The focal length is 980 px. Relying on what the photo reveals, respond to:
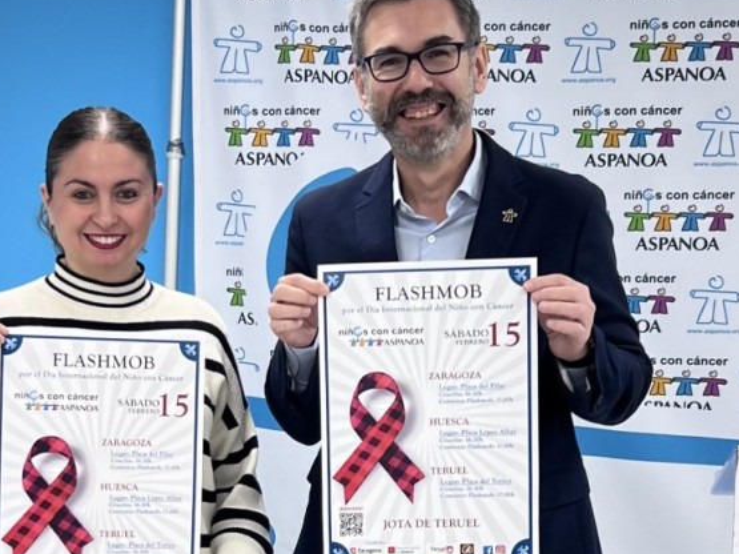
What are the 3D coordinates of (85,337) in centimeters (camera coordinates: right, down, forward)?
(-44, 9, 150)

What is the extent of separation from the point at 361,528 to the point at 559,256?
1.73 ft

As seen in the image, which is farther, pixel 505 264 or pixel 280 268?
pixel 280 268

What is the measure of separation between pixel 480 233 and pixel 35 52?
1.94 metres

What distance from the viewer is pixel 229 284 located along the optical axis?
9.44ft

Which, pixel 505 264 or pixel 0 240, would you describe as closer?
pixel 505 264

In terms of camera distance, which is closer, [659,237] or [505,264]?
[505,264]

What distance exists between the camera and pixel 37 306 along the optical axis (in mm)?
1558

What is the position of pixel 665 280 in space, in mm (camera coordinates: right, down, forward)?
(851, 11, 2859)

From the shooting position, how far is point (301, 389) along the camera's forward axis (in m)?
1.61

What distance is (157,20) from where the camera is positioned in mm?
2960

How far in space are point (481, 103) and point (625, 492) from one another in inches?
47.4

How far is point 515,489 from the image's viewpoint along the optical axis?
1.46 meters

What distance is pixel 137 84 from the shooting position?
9.73 ft

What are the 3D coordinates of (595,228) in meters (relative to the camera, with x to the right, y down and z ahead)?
(0.36, -0.08, 1.58)

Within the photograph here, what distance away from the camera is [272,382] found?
64.8 inches

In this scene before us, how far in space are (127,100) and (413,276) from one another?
1.78 m

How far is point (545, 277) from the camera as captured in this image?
1.45m

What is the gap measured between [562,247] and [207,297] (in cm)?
154

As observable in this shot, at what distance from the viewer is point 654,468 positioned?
2836mm

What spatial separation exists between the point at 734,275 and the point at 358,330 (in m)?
1.72
